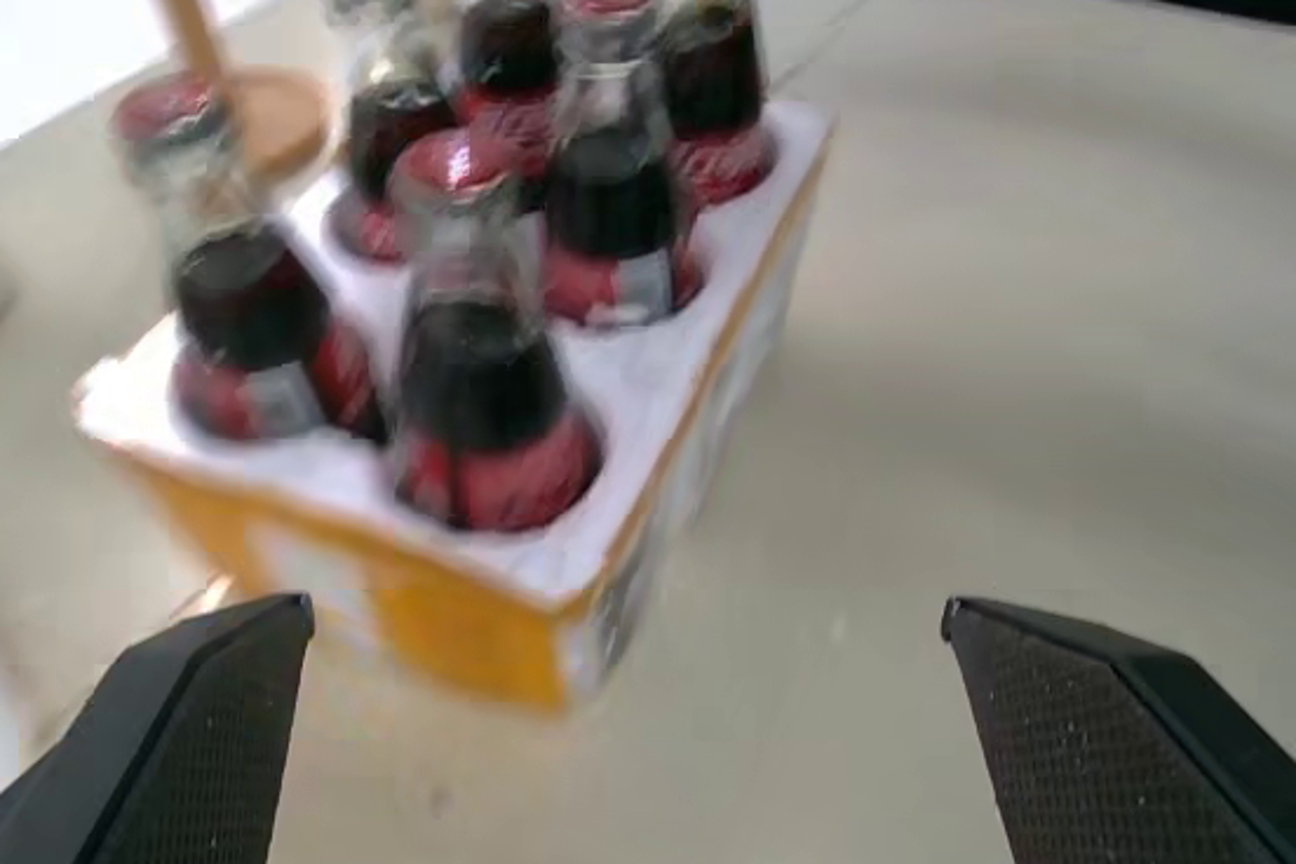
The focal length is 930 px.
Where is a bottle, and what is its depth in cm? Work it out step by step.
Position in the image: (271, 365)
Opposite edges: (198, 81), (287, 436)
Size in the image = sqrt((287 - 198)^2 + (436 - 81)^2) = 366 px
Real size ≈ 9.5 cm
Depth = focal length * real size / size in the image = 930 * 9.5 / 366 = 24.1 cm
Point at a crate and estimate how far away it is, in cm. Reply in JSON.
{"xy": [522, 621], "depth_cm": 26.0}
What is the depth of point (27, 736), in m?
0.32
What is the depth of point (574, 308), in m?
0.30
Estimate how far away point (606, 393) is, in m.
0.27
